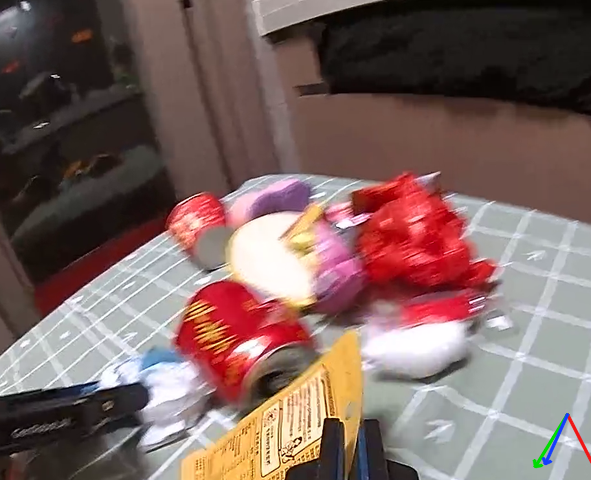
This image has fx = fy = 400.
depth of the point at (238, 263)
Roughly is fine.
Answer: From the lens, the point at (238, 263) is about 0.33 metres away.
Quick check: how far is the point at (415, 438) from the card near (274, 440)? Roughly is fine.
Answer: The point at (415, 438) and the card near (274, 440) sit about 0.09 metres from each other.
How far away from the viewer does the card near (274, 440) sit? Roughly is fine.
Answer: The scene depth at the card near (274, 440) is 0.14 metres.
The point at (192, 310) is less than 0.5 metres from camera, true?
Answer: Yes.
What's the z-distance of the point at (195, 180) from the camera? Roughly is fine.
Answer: Seen from the camera, the point at (195, 180) lies at a depth of 0.99 metres.
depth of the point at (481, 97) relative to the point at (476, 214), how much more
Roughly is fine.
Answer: The range offset of the point at (481, 97) beyond the point at (476, 214) is 0.18 metres.
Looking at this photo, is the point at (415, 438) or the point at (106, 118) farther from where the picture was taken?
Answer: In this photo, of the point at (415, 438) and the point at (106, 118), the more distant one is the point at (106, 118).
